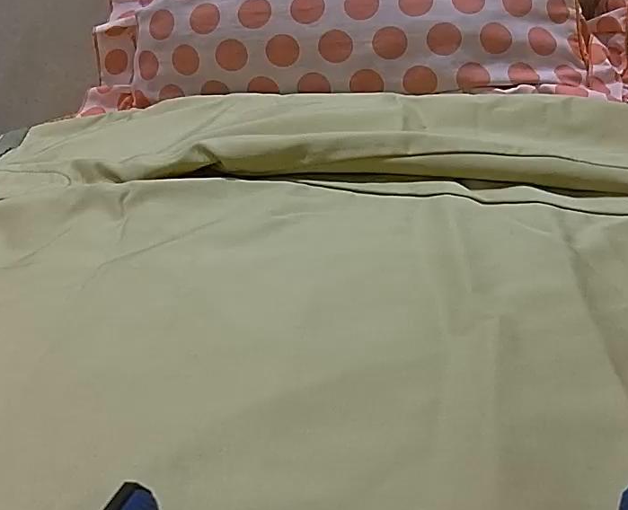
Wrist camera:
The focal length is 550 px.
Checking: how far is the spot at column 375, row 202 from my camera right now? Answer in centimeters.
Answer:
Somewhere near 24.8 cm.
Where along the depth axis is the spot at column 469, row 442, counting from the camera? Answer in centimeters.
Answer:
It's about 12.0 cm away.
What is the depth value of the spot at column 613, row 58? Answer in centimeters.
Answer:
Around 46.7 cm.
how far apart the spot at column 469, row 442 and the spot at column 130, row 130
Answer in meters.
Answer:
I get 0.351 m.
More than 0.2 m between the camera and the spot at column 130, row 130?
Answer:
Yep.
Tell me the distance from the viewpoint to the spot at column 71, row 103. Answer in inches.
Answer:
24.2 in, roughly.
